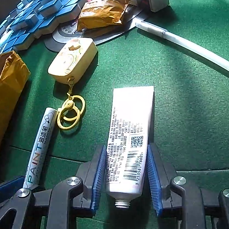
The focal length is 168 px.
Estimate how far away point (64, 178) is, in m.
0.136
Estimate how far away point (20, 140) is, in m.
0.174
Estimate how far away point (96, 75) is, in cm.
18.5
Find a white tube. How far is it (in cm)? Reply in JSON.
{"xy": [130, 140], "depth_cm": 11.7}
